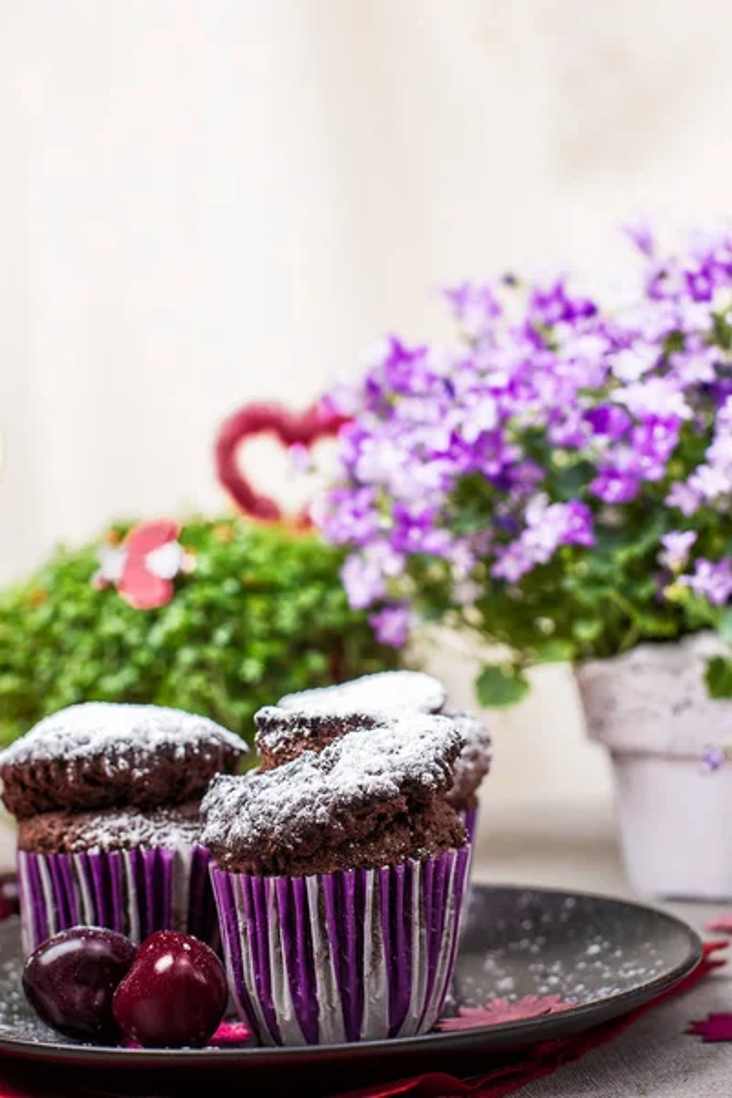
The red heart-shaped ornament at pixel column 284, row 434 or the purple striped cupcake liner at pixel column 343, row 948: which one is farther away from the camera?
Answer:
the red heart-shaped ornament
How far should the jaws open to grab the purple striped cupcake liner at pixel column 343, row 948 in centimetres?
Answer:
5.4 centimetres
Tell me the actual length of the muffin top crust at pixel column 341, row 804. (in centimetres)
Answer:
6.0 centimetres
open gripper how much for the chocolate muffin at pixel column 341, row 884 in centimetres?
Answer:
6.0 centimetres
